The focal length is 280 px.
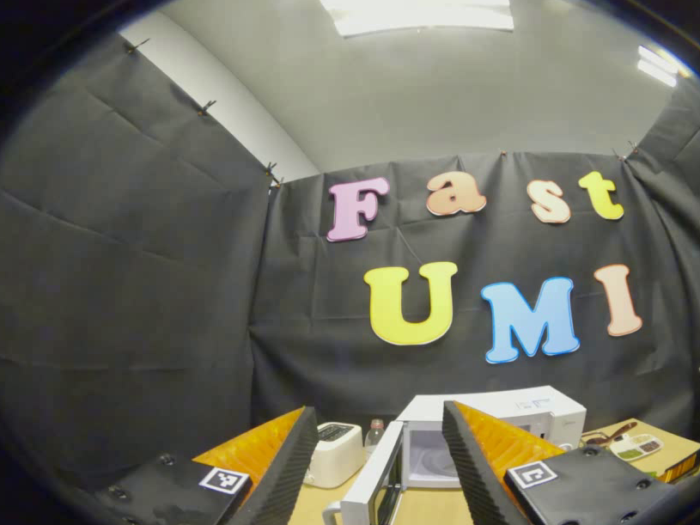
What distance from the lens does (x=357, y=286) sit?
3.549 feet

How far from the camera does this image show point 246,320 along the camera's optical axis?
1.109 m

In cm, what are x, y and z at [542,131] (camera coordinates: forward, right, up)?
(185.0, 175.9, 147.5)

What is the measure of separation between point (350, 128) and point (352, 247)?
1.999 metres

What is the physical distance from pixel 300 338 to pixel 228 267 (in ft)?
1.486

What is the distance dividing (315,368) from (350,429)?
340mm

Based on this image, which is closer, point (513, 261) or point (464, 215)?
point (513, 261)

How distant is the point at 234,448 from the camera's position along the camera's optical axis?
0.085m

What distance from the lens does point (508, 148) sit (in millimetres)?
2215

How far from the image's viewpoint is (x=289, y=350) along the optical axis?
3.387ft

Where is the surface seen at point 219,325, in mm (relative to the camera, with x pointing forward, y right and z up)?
(962, -516, -265)

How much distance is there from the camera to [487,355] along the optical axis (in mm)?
822

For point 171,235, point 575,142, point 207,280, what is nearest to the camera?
point 171,235

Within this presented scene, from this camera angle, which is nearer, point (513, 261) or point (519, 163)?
point (513, 261)

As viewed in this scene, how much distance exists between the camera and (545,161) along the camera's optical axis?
1053mm

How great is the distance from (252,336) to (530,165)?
159.5 centimetres

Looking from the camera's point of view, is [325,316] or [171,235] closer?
[171,235]

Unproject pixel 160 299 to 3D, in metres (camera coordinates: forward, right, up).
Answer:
(0.754, -0.641, -0.123)

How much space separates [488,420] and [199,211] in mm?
1178

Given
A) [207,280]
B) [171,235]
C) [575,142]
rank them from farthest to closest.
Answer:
1. [575,142]
2. [207,280]
3. [171,235]

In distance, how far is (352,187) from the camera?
1342 mm

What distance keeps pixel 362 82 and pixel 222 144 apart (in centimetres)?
158.1

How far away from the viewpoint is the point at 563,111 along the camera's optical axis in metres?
1.519
